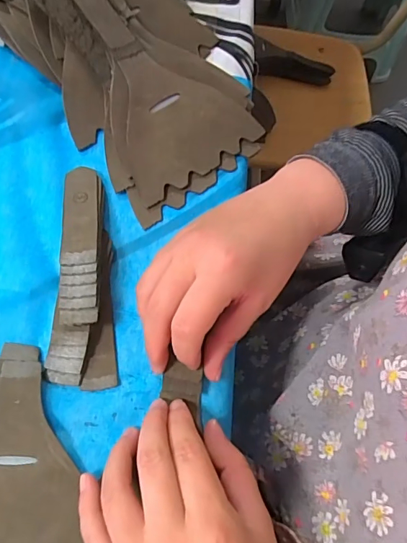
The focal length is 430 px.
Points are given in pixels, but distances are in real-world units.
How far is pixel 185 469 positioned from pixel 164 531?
3.1cm

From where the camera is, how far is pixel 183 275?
25.5 cm

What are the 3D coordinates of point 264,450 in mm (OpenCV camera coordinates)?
(44, 133, 329)

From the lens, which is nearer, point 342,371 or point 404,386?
point 404,386

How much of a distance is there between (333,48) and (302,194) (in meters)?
0.756

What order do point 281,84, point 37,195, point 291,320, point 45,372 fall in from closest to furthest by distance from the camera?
point 45,372
point 37,195
point 291,320
point 281,84

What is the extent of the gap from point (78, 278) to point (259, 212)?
0.128 meters

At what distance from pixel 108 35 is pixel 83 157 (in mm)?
102

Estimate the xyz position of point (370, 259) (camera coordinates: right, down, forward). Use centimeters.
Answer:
(12.9, -0.9, 35.1)

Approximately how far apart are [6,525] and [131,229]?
0.686ft

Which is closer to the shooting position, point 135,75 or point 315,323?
point 135,75

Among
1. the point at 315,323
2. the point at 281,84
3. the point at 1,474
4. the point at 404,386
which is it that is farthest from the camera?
the point at 281,84

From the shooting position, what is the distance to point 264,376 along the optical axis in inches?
16.25

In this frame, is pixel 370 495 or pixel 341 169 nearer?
pixel 370 495

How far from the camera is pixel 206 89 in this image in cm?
36.4

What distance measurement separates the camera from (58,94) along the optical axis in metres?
0.369

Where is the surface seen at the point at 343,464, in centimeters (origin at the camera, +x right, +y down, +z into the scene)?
(8.5, 11.9, 27.7)

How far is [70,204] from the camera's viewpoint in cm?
32.4

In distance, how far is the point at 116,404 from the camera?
0.918 feet

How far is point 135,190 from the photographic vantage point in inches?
13.30

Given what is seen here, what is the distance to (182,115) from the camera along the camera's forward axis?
13.92 inches

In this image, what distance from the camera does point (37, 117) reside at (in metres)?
0.360

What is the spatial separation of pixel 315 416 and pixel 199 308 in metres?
0.129
